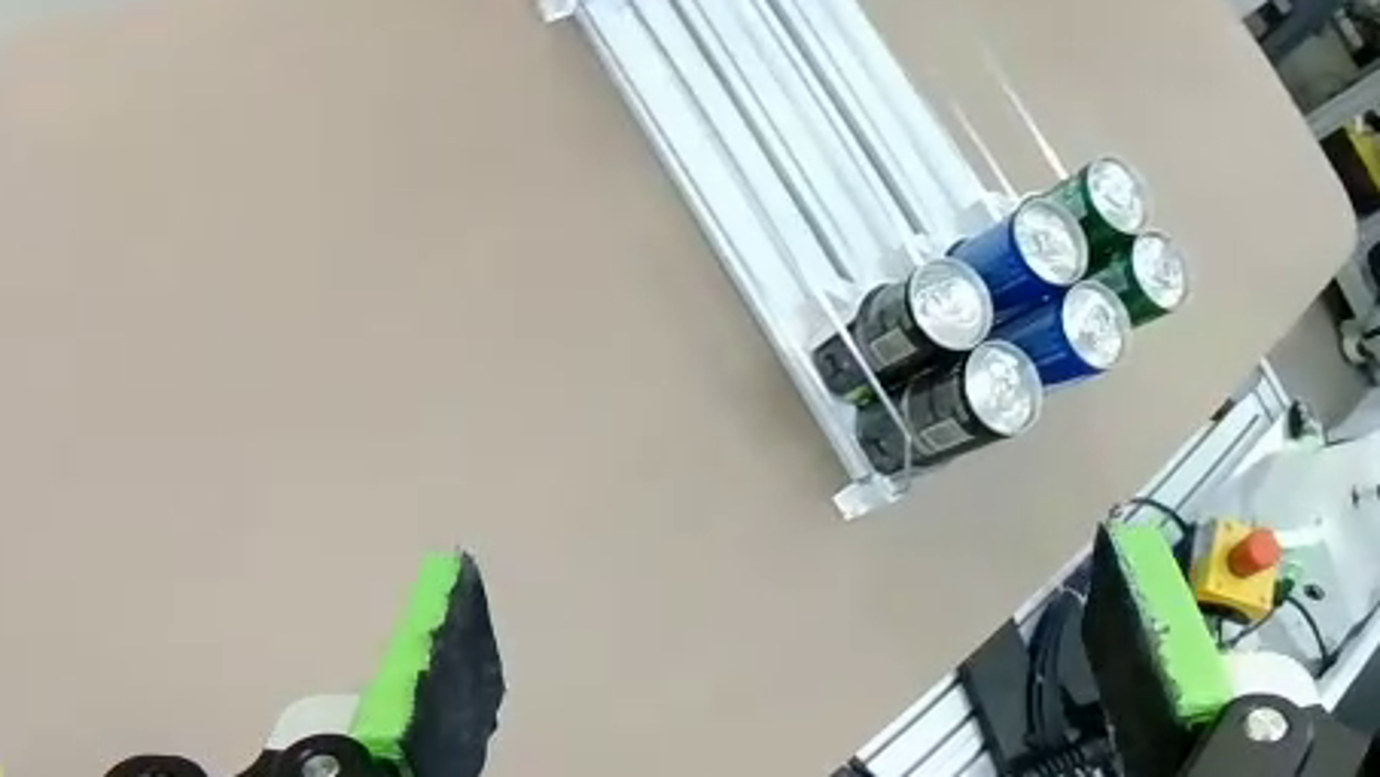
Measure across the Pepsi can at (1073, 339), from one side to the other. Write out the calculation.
True span ≈ 4.8 cm
Edges: (1052, 303), (1096, 376)
Apparent span = √((1096 - 1052)² + (376 - 303)²) = 85 px
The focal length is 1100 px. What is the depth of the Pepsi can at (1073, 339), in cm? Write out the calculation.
Distance from the camera = focal length × true span / apparent span = 1100 × 4.8 / 85 = 62.1 cm
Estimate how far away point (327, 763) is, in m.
0.096
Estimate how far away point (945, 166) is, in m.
0.771
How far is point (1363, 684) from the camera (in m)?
0.884
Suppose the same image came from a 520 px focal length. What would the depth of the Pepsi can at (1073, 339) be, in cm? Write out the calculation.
Distance from the camera = focal length × true span / apparent span = 520 × 4.8 / 85 = 29.4 cm
